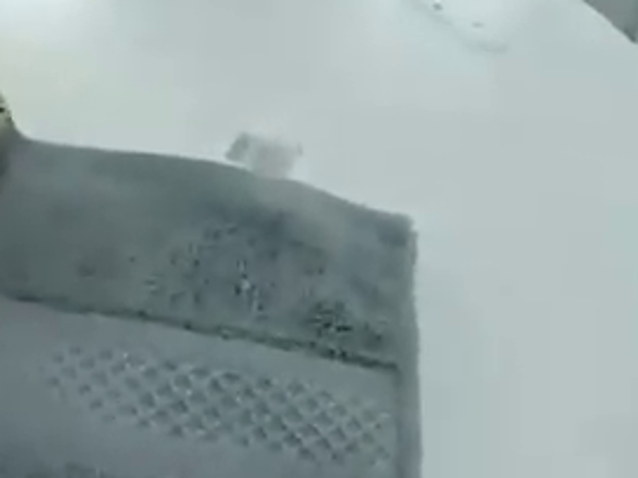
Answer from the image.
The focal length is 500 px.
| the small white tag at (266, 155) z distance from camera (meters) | 0.20 |
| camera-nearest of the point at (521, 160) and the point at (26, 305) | point at (26, 305) |
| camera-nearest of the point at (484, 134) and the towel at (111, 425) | towel at (111, 425) |
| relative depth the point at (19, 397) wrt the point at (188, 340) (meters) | -0.02 |
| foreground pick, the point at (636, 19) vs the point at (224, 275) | point at (224, 275) |
